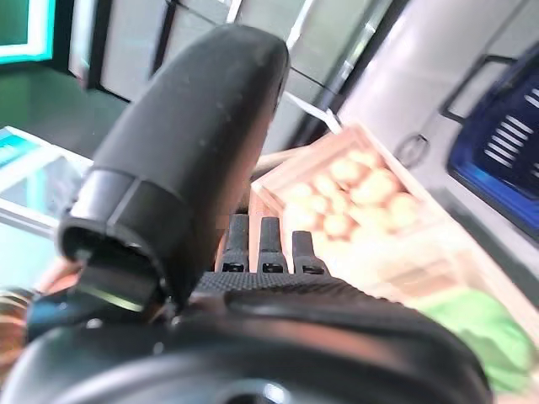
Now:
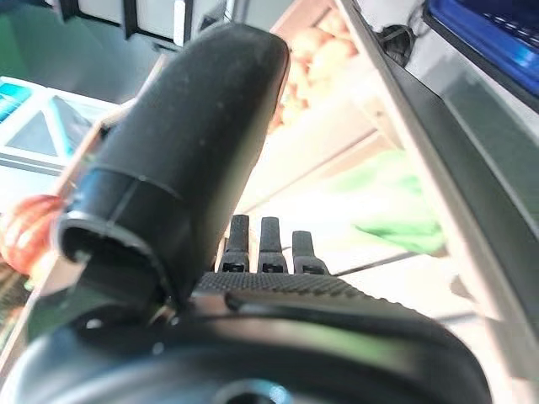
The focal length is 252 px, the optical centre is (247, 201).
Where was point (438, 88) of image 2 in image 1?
hidden
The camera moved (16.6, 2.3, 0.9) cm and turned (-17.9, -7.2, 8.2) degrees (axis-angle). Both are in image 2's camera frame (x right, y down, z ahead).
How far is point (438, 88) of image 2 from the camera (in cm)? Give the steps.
Same point in image 1: hidden, so can't triangulate
Depth: about 75.6 cm
